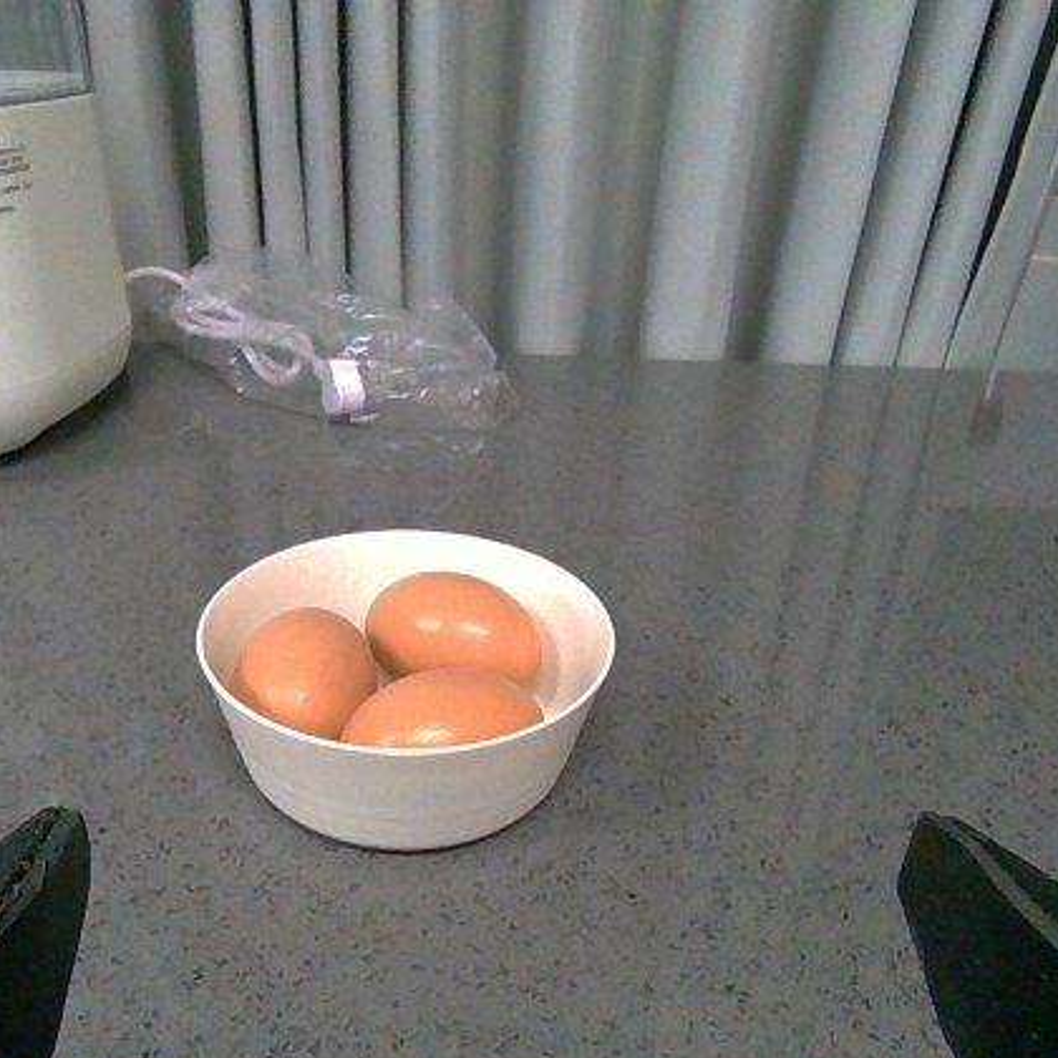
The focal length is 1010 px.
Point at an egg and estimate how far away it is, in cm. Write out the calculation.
Position in the image: (442, 706)
Endpoints: (358, 707), (537, 707)
Span in the image = 537 - 358 = 179 px
True span ≈ 4.7 cm
Depth = focal length · true span / span in the image = 1010 · 4.7 / 179 = 26.5 cm
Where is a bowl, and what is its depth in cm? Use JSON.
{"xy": [414, 799], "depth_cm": 24.8}
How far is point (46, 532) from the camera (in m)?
0.440
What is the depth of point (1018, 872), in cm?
8.8
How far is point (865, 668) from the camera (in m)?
0.351
